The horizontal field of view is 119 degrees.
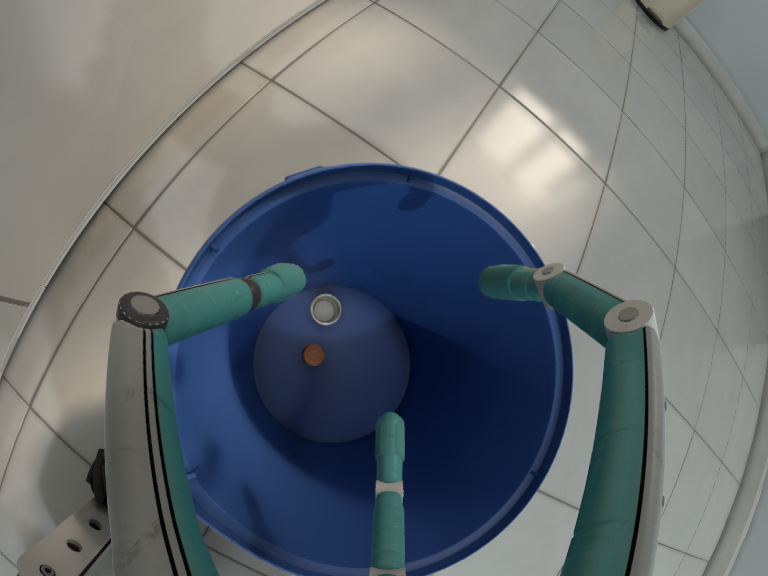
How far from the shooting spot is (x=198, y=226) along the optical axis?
437mm

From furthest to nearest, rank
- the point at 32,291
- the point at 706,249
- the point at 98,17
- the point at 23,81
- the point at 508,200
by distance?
the point at 706,249
the point at 508,200
the point at 32,291
the point at 98,17
the point at 23,81

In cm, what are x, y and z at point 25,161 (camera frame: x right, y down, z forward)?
(-28.6, -10.1, 18.3)

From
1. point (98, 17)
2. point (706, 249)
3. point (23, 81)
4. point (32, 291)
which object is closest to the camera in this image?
point (23, 81)

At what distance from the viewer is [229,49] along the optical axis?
35.2 centimetres

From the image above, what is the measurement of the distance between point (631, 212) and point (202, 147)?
0.840 m

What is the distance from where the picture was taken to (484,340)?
339 mm

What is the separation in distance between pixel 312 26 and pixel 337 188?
50.6 centimetres

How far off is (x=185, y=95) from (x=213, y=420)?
1.153ft

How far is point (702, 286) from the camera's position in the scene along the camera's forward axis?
751 mm

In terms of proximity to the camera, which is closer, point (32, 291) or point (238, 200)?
point (32, 291)

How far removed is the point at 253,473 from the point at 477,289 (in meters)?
0.245

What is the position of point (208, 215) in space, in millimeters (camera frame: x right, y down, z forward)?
(-231, -95, 443)

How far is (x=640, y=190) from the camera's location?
2.332ft

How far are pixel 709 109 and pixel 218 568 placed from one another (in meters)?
2.149

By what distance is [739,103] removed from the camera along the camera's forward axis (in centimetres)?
119.1

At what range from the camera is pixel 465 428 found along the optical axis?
1.092ft

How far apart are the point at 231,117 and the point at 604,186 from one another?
720 millimetres

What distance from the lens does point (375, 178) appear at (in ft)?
0.784

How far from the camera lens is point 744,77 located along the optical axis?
1.062 metres

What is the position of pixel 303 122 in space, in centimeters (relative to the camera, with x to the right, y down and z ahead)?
(-11.9, -24.4, 50.0)

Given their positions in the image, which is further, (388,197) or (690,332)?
(690,332)

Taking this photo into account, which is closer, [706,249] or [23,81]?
[23,81]
